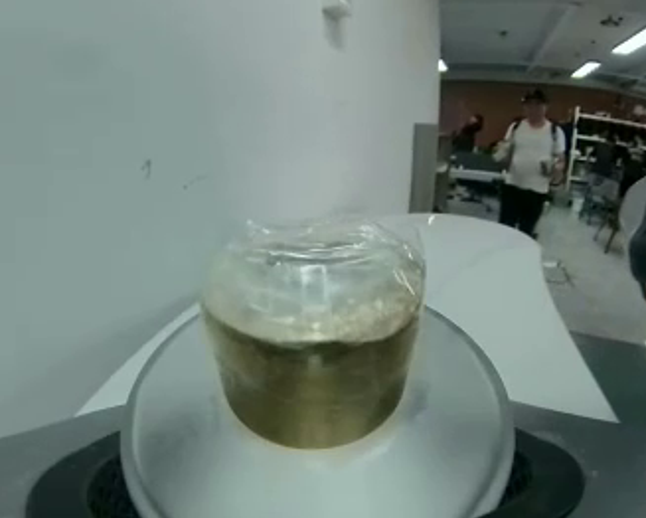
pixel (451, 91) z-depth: 4.87 m.
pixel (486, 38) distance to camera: 3.62 m.
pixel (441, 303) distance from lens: 0.44 m.
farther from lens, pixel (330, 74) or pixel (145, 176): Pixel (330, 74).
